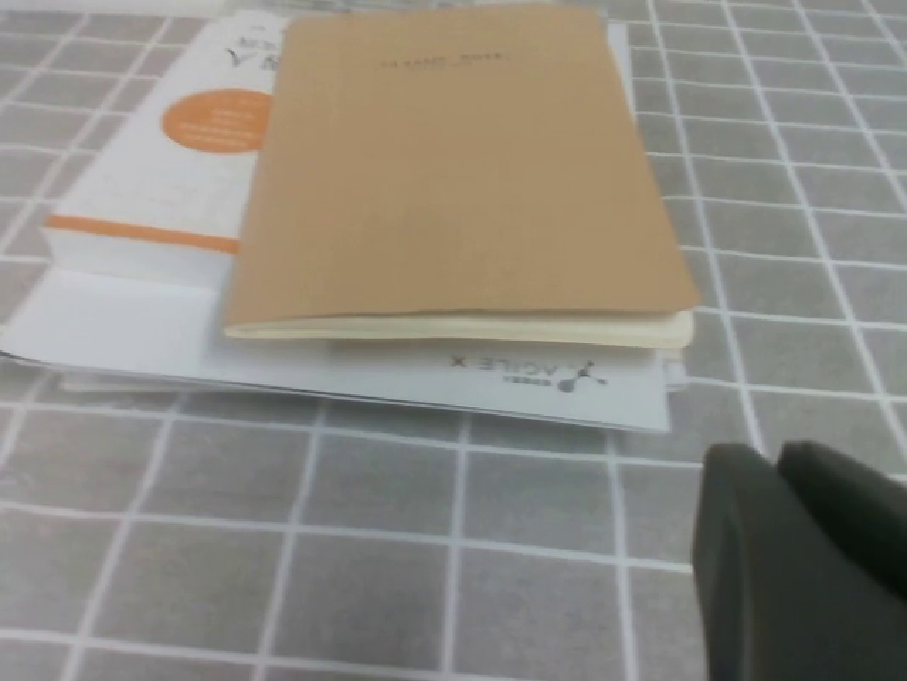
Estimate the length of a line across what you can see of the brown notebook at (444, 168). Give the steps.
True size ≈ 13.7 cm
Edge pixels: (255, 177), (645, 159)
Size in the image = √((645 − 255)² + (177 − 159)²) = 390 px
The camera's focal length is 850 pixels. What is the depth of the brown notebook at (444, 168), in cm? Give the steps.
Distance = focal length × true size / size in the image = 850 × 13.7 / 390 = 29.9 cm
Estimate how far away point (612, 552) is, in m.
0.245
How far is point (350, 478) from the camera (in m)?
0.263
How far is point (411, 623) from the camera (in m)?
0.229
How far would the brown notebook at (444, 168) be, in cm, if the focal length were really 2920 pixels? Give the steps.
Distance = focal length × true size / size in the image = 2920 × 13.7 / 390 = 102.6 cm
